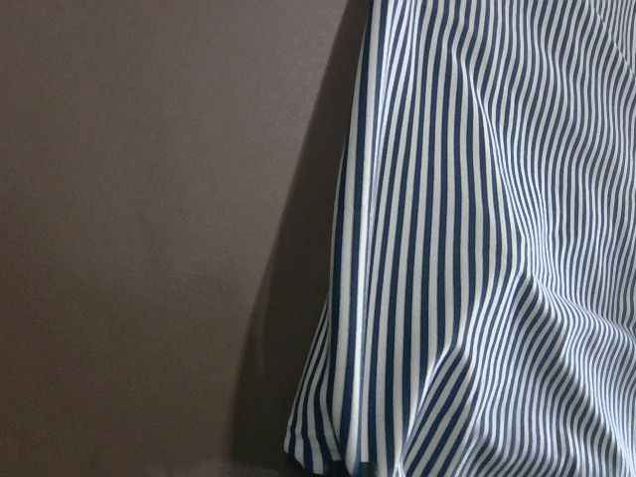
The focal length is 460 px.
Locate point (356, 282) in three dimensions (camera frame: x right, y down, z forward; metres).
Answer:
(0.014, 0.015, 0.171)

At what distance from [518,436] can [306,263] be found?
0.131 meters

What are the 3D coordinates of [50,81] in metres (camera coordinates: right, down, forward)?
(-0.081, -0.048, 0.139)

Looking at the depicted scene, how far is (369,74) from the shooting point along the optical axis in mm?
196

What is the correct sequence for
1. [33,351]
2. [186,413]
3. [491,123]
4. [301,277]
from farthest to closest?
[491,123] > [301,277] > [186,413] > [33,351]

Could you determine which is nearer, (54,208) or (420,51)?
(54,208)

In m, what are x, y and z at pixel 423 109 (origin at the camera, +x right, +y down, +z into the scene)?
(0.047, -0.059, 0.207)

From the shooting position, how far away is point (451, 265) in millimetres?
199

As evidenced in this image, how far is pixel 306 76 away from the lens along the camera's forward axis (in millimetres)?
185

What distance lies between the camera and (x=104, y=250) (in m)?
0.144

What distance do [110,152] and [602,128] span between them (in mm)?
277

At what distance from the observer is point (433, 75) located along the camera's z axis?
0.211m

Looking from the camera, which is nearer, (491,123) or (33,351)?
(33,351)

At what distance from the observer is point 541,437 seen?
8.71 inches

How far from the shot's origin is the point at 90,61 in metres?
0.145

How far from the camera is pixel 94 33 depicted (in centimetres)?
14.7

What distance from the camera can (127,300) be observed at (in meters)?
0.146

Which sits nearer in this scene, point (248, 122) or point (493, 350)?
point (248, 122)

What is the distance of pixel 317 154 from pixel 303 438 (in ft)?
0.355

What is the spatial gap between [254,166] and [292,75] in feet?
0.135

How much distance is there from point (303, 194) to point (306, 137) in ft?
0.075

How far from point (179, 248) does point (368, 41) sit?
0.120 m

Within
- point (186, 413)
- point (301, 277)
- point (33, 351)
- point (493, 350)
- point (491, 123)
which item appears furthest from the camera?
point (491, 123)
